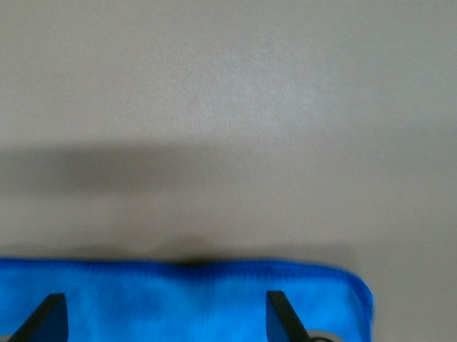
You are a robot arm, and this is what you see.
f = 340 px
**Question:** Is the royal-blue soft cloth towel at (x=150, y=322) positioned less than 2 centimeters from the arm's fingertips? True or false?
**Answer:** false

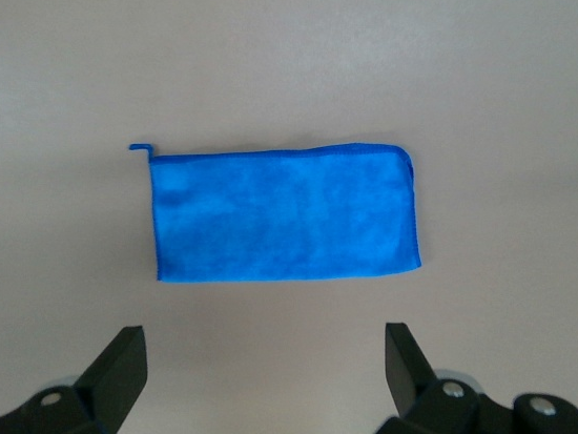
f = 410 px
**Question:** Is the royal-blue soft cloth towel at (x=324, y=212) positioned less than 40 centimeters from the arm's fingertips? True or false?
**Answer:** true

